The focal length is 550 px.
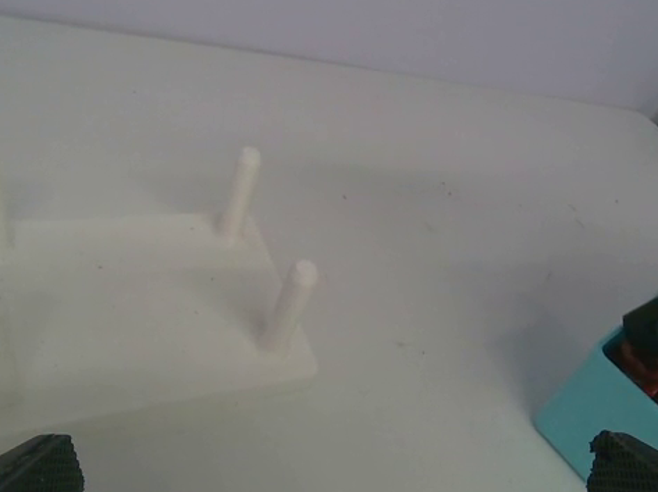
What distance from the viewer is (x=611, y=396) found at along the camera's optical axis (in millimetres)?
253

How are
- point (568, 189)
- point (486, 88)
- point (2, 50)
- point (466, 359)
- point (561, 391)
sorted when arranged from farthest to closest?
1. point (486, 88)
2. point (568, 189)
3. point (2, 50)
4. point (466, 359)
5. point (561, 391)

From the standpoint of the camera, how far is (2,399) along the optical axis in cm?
20.8

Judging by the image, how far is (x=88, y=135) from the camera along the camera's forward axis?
14.26 inches

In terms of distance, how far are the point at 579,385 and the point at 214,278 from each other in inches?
7.65

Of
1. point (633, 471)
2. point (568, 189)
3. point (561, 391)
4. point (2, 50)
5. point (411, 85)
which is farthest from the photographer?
point (411, 85)

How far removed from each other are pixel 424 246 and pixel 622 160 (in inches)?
13.84

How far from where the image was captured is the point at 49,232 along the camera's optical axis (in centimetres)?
28.0

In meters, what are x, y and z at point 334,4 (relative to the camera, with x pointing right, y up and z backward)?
(0.005, 0.220, -0.509)

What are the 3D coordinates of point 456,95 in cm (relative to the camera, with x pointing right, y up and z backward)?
(13.7, 16.1, -59.4)

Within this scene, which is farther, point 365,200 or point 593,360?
point 365,200

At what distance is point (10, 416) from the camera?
21.0 centimetres

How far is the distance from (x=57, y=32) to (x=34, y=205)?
0.20m

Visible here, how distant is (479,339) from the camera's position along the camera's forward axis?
341 millimetres

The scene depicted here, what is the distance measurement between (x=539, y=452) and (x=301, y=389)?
0.448ft

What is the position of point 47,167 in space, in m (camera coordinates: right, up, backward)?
(-0.170, 0.047, -0.330)

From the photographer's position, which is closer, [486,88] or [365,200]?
[365,200]

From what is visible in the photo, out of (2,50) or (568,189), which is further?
(568,189)

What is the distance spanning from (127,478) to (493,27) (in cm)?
54.6

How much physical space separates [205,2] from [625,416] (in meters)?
0.44

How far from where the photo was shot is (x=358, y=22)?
529 mm

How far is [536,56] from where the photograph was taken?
24.54 inches

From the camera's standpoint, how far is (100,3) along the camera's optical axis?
447mm
